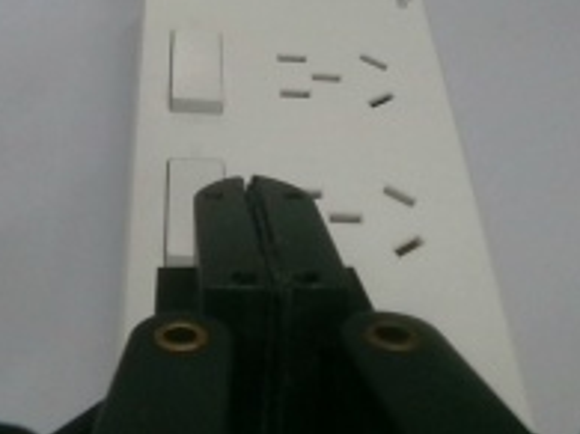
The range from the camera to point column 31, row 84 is 18.8cm.
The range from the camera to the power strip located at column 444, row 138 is 17.6cm.
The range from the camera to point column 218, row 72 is 16.9cm.
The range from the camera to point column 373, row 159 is 16.8cm.
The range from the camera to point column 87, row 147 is 18.0cm.
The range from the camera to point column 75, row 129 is 18.3cm.
